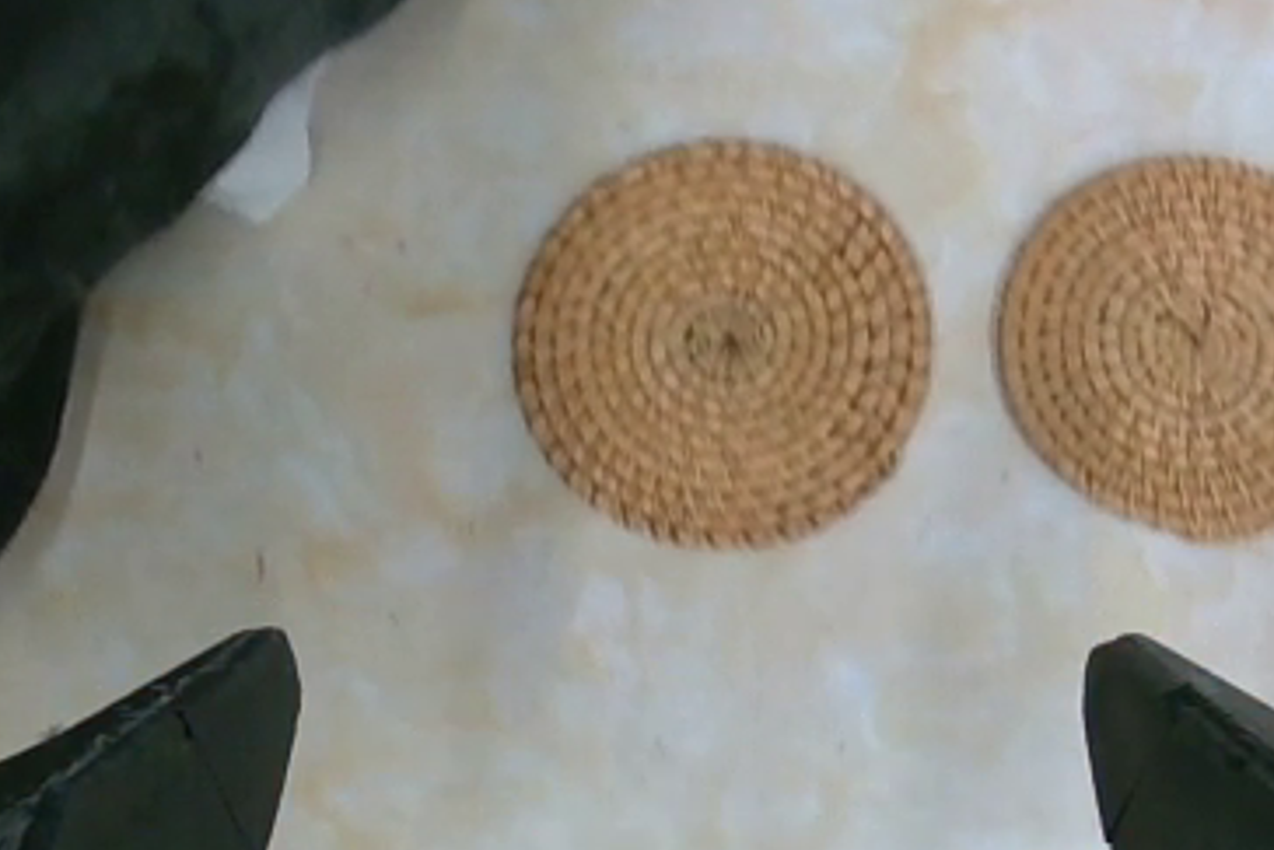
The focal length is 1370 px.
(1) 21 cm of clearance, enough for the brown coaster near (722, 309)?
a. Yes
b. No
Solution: a. Yes
